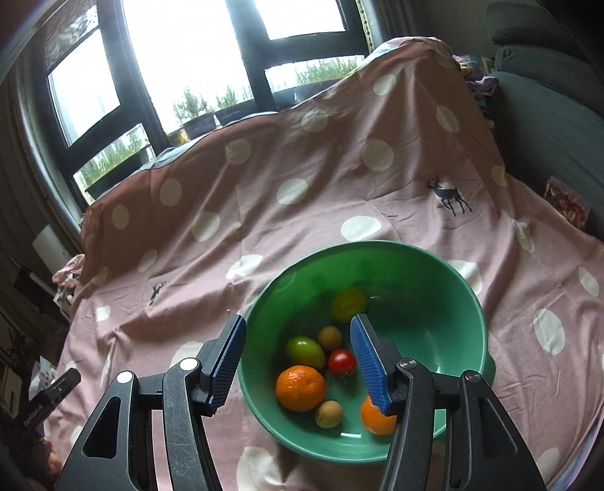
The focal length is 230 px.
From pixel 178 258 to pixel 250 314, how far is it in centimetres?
31.8

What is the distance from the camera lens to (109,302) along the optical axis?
16.02 inches

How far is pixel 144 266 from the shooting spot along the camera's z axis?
0.472 m

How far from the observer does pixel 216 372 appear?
0.073m

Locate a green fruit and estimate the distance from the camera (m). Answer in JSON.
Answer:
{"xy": [305, 351], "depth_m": 0.212}

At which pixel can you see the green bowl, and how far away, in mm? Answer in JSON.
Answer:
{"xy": [446, 298], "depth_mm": 185}

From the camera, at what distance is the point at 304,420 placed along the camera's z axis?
0.172 meters

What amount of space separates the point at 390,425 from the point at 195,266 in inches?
14.88

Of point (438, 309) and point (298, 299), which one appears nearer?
point (438, 309)

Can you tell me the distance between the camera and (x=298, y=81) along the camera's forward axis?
0.983m

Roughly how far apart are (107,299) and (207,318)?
0.363 metres

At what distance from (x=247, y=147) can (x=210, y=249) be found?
25.8cm

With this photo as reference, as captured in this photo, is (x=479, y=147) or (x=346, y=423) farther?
(x=479, y=147)

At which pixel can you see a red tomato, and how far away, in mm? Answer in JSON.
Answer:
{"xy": [342, 362], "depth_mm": 202}

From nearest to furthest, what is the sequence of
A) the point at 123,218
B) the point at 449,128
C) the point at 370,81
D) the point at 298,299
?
1. the point at 298,299
2. the point at 449,128
3. the point at 370,81
4. the point at 123,218

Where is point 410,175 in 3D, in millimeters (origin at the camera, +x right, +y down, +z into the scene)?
(213, -164, 399)

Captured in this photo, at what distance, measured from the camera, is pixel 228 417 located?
19.0 centimetres

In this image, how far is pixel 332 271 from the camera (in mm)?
252

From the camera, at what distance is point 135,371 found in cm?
26.4

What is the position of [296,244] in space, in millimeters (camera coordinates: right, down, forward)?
(-8, -24, 377)
